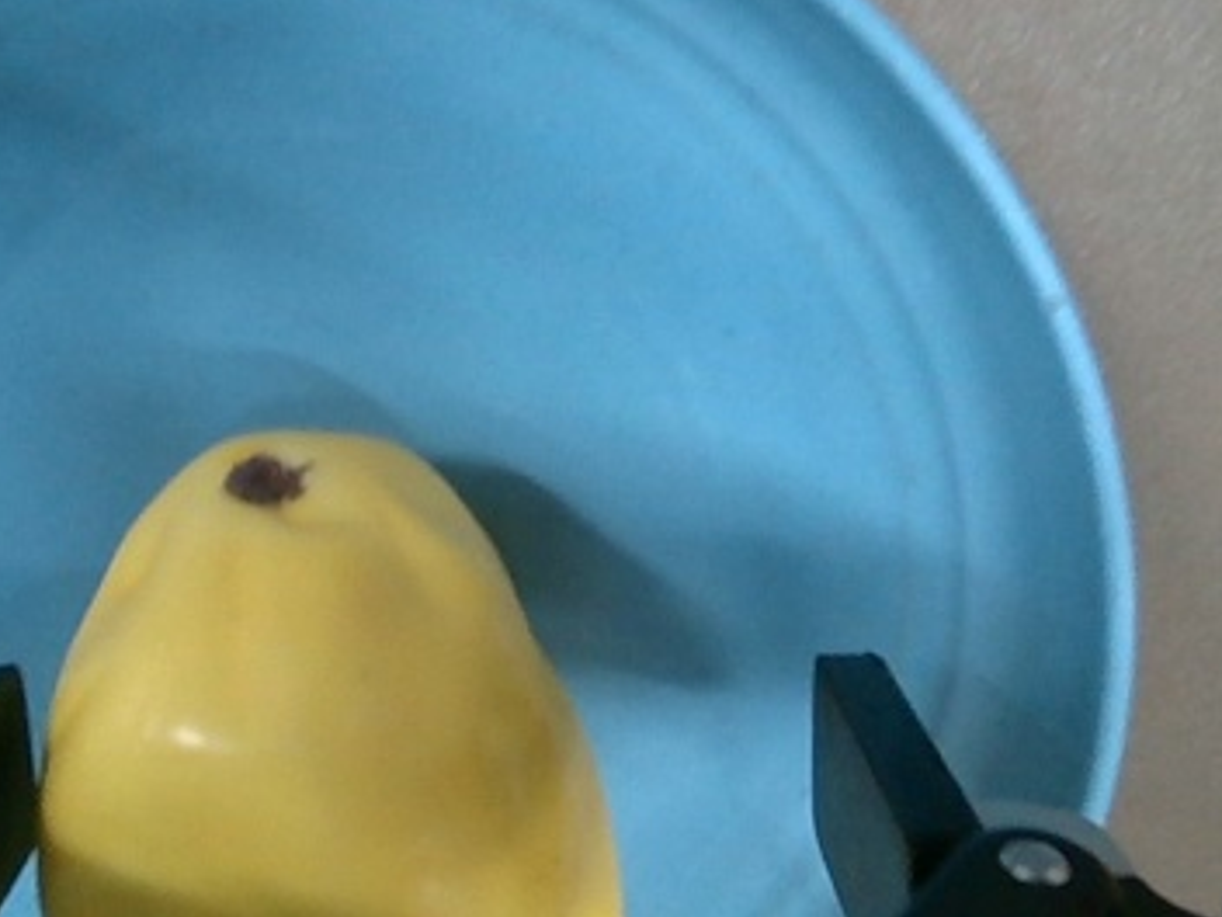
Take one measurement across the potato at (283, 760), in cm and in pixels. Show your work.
Real size ≈ 5.8 cm
Edge pixels: (46, 760), (595, 760)
Size in pixels = 595 − 46 = 549 px
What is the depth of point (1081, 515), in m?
0.143
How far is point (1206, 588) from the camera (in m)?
0.159
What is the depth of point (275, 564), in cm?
13.6
